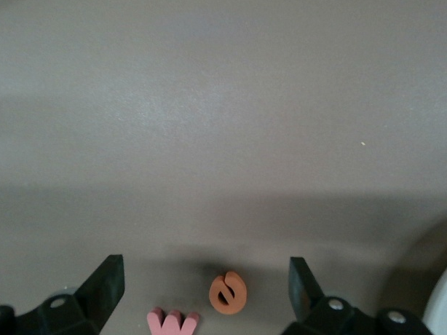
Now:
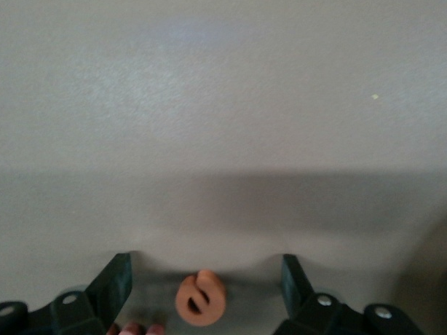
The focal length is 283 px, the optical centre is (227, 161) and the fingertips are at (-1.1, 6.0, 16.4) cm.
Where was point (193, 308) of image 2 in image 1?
[222, 300]
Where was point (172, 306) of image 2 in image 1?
[207, 297]
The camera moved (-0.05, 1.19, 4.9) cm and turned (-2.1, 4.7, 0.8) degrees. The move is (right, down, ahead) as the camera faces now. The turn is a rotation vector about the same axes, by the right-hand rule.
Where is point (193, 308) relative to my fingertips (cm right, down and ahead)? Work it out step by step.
Same point in image 1: (222, 300)
Lens distortion: small
Without the rotation = (222, 300) rotated by (2.1, -4.7, -0.8) degrees = (201, 288)
Parallax in y = 288 - 308 = -20 px
Pixels from centre = 288 - 161 = 127 px
Depth = (focal length * move down - pixels from centre * move ahead) / parallax = (283 * 1.19 - 127 * 4.9) / (-20) = (336.77 - 622.3) / (-20) = -285.53 / (-20) = 14.3 cm
Right of the camera = (x - centre x) * depth / focal length = (193 - 227) * 14.3 / 283 = -1.7 cm
Down from the camera = (y - centre y) * depth / focal length = (308 - 161) * 14.3 / 283 = 7.4 cm
From the fingertips = (right, down, depth) - fingertips = (-1.7, 7.4, 14.3) - (-1.1, 6.0, 16.4) = (-0.6, 1.4, -2.1) cm
Is that point where the fingertips would close? maybe
